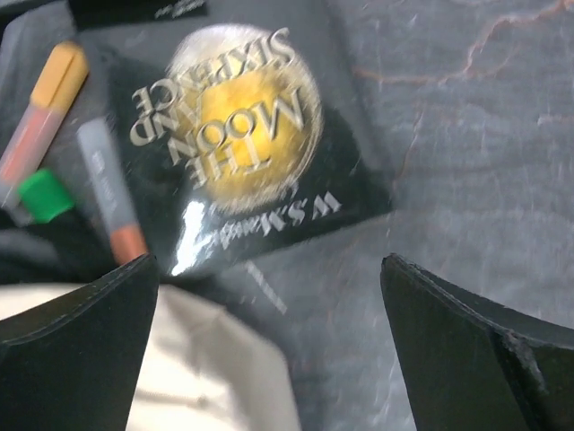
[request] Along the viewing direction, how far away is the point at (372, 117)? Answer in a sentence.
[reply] It's 9.3 in away.
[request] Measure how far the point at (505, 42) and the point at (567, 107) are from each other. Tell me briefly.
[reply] Best guess: 2.0 in.
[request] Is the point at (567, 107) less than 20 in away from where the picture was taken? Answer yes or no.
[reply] yes
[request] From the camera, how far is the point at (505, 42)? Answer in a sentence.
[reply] I'd estimate 9.0 in.
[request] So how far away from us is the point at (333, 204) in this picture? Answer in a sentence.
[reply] I'd say 8.7 in.
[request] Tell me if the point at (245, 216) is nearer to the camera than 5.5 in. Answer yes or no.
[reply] no
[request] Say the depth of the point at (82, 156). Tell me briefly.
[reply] Maybe 10.1 in.
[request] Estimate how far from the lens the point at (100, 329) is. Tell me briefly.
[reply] 3.8 in or so.
